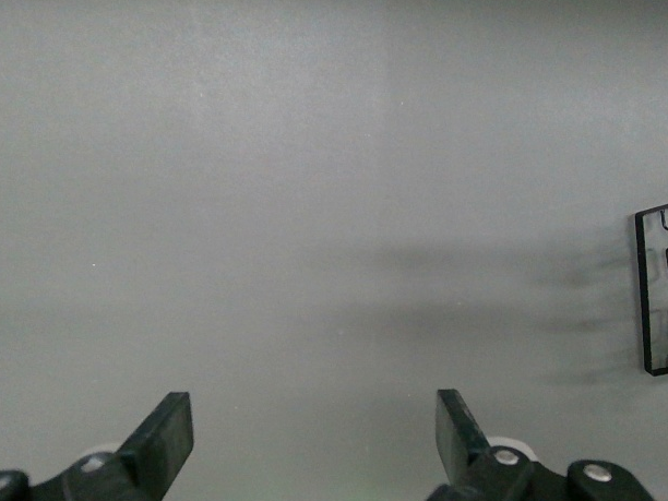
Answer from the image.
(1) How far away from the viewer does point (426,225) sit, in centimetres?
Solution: 51.7
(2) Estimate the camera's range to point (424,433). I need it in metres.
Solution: 0.585
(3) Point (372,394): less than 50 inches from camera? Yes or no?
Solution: yes
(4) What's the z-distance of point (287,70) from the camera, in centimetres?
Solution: 47.9
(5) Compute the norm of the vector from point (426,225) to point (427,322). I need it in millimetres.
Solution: 128
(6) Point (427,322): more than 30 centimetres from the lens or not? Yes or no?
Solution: yes
